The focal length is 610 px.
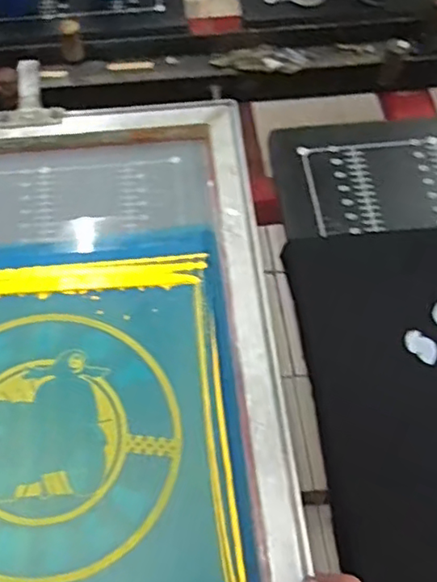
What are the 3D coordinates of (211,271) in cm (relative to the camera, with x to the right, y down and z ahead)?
(-0.9, -2.1, 67.6)

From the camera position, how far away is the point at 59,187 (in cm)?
72.3

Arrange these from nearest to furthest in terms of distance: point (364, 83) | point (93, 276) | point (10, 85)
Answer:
point (93, 276), point (10, 85), point (364, 83)

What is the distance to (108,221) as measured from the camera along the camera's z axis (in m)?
0.709

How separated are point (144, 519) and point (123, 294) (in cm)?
23.8

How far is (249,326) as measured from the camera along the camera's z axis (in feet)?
2.050

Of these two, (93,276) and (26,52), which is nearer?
(93,276)

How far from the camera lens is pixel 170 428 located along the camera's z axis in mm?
591

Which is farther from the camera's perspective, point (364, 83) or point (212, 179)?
point (364, 83)

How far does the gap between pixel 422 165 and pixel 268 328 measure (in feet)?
1.028

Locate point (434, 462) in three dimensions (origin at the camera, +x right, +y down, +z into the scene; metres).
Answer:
(0.204, 0.164, 0.600)

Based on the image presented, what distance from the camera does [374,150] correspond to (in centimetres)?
78.7

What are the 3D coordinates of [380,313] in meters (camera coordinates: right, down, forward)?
(0.170, 0.025, 0.672)

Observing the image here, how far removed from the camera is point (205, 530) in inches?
21.70

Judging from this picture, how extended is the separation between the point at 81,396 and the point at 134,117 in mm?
370

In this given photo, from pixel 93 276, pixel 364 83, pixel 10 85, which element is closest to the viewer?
pixel 93 276

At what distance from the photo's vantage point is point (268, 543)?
53.1 cm

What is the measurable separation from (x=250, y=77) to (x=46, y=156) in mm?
284

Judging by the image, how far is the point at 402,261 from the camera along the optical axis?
2.300 ft

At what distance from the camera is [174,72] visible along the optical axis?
821 mm

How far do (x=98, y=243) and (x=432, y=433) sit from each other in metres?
0.406

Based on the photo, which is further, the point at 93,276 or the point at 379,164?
the point at 379,164

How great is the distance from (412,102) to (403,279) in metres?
0.303
